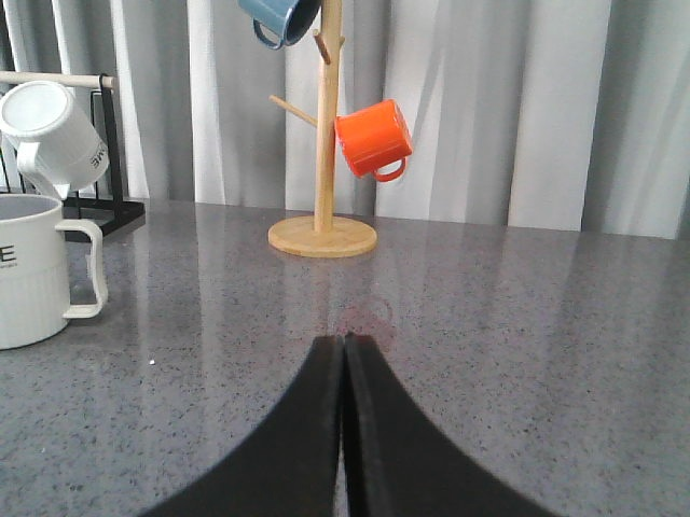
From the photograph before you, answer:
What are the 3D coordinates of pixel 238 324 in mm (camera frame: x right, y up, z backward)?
(-84, -64, -434)

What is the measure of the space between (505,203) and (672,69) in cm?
24.9

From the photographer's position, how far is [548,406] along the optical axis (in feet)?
1.137

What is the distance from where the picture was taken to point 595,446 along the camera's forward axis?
0.312m

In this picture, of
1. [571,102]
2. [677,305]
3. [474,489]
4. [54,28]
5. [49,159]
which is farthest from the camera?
[54,28]

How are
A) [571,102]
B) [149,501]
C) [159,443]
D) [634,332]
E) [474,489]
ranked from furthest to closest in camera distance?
[571,102], [634,332], [159,443], [149,501], [474,489]

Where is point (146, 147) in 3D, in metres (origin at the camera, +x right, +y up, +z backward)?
(-0.285, 0.144, -0.779)

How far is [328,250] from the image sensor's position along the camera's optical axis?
0.587m

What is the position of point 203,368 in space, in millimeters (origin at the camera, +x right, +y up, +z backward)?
(-96, -85, -370)

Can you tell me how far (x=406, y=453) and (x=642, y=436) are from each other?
0.317 metres

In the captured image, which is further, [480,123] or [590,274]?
[480,123]

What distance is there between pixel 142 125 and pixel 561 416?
666 millimetres

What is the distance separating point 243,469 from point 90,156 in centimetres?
60.3

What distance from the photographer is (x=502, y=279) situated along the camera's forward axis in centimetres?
55.0

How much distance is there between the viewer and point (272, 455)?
2.72 inches

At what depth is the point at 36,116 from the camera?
543mm

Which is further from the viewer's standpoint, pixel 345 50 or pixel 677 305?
pixel 345 50

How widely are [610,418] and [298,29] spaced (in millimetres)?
476

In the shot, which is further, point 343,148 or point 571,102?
point 571,102

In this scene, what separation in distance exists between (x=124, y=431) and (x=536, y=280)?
0.413 m

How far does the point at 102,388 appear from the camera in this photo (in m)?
0.345

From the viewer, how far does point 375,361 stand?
99 mm

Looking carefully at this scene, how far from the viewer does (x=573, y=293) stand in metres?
0.524
